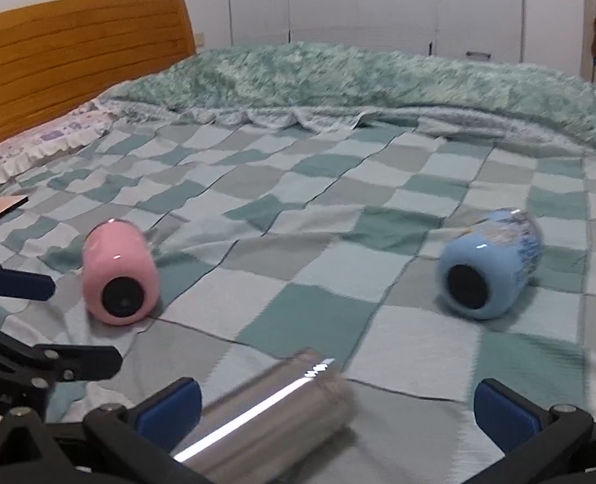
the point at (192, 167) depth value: 82.3 centimeters
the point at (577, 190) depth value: 58.2 centimeters
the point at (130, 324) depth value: 39.8 centimeters
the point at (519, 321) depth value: 34.4 centimeters
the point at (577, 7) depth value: 140.4 centimeters
